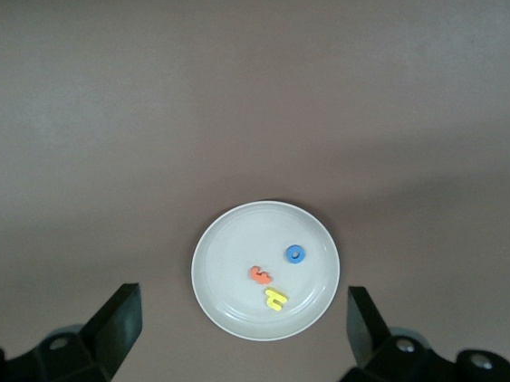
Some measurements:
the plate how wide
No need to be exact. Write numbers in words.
twenty centimetres

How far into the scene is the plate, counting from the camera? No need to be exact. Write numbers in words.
forty-nine centimetres

